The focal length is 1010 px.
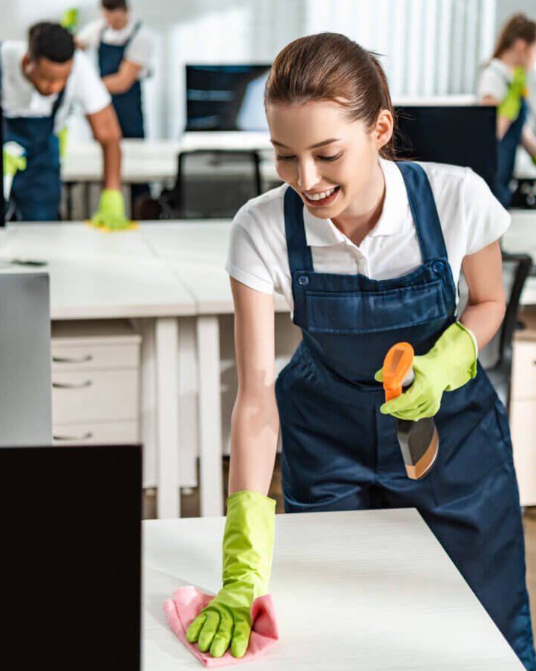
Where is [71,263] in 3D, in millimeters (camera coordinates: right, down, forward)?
(-587, -214, 3024)

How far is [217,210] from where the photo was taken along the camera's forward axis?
166 inches

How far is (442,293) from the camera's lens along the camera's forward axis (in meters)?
1.59

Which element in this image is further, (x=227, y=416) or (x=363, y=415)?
(x=227, y=416)

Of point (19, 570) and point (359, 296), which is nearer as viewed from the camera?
point (19, 570)

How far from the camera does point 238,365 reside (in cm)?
143

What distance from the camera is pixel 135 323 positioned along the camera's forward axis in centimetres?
287

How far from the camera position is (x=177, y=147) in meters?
6.20

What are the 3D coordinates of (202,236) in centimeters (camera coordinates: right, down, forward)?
(-23, -35, 353)

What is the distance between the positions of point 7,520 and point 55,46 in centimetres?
316

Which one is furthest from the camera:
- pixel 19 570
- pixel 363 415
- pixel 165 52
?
pixel 165 52

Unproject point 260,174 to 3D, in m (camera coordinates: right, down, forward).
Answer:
(-0.03, -0.67, 4.19)

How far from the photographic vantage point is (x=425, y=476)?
1.62m

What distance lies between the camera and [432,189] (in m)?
1.57

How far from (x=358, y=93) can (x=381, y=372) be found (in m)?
0.38

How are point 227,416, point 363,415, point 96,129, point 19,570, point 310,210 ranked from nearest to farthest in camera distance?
point 19,570 < point 310,210 < point 363,415 < point 227,416 < point 96,129

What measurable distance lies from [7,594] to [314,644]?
1.86 ft

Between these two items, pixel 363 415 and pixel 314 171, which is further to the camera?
pixel 363 415

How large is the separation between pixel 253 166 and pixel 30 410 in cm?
306

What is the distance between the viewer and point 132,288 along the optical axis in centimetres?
271

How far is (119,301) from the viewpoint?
8.35 ft

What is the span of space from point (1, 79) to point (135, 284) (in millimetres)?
1445

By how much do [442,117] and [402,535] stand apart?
1.94 m
